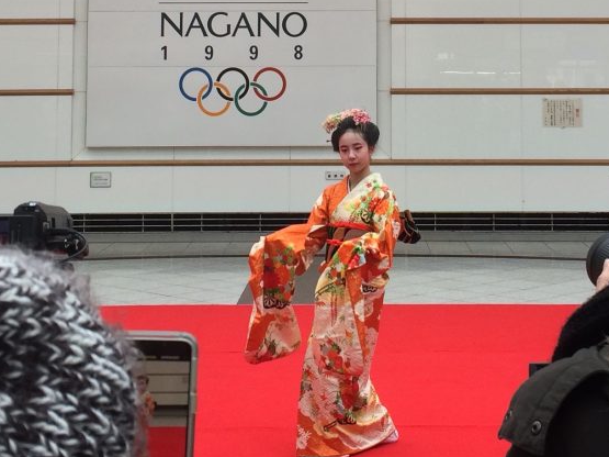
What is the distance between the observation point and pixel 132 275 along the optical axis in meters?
7.33

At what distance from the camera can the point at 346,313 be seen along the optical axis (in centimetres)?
346

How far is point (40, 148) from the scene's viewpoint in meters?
9.04

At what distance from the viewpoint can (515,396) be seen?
2.99 ft

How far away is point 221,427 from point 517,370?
1.69 m

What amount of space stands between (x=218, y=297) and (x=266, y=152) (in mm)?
3073

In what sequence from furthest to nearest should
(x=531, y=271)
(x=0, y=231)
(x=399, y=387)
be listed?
(x=531, y=271), (x=399, y=387), (x=0, y=231)

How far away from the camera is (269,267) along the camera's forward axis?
3509 mm

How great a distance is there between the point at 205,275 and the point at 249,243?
1.73 metres

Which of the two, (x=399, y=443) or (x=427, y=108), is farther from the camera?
(x=427, y=108)

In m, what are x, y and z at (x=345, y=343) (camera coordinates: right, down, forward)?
(0.17, 0.47, 3.42)

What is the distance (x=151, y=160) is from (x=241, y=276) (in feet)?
7.77

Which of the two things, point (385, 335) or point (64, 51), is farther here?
point (64, 51)

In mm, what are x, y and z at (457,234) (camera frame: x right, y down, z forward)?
(1709, 62, 9265)

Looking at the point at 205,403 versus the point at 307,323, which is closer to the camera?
the point at 205,403

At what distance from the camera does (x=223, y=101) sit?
29.6ft

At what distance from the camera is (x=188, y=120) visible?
29.6 feet

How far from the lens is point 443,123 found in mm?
9079

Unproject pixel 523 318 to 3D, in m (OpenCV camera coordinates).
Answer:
(1.47, 0.60, 5.59)

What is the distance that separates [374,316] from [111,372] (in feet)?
9.99

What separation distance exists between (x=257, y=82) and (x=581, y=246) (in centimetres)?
389

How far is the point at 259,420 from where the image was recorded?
3769mm

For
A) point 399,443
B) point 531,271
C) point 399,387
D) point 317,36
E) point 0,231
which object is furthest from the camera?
point 317,36
